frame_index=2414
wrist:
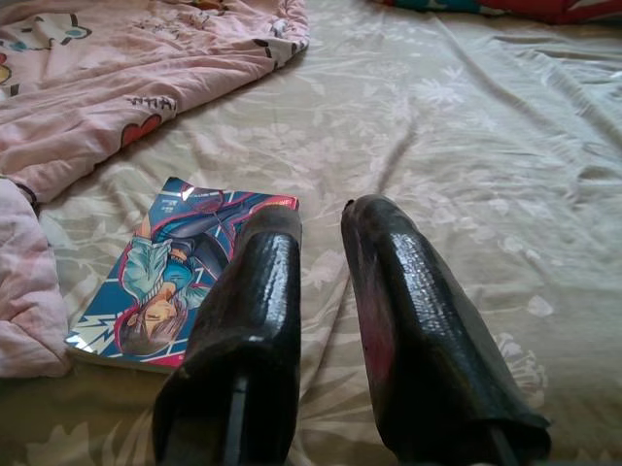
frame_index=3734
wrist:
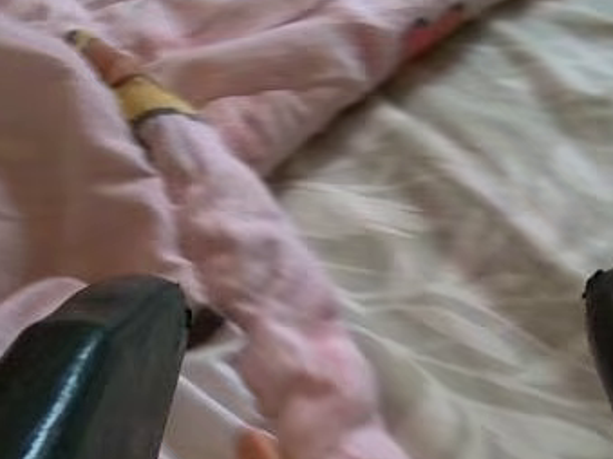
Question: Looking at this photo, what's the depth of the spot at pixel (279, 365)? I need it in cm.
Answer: 21.3 centimeters

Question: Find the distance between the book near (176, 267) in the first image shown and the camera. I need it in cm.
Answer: 35.2 centimeters

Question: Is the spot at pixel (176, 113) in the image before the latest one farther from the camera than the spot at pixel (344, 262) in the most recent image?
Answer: yes

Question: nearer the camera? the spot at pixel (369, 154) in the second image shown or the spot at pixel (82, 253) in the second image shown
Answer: the spot at pixel (82, 253) in the second image shown

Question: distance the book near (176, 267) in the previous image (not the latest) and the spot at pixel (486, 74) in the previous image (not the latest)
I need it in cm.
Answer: 66.1 centimeters

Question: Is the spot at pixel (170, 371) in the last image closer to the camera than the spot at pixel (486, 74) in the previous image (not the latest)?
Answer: yes

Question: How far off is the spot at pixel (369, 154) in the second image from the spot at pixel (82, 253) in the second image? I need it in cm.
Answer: 15.8 centimeters

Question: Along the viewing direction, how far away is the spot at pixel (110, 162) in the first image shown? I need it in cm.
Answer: 47.5 centimeters

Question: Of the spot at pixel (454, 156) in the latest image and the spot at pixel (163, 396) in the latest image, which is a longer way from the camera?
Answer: the spot at pixel (454, 156) in the latest image

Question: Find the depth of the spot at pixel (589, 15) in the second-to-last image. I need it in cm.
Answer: 88.5 centimeters

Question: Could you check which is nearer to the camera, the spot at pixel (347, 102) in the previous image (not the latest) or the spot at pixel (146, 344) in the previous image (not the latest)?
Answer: the spot at pixel (146, 344) in the previous image (not the latest)

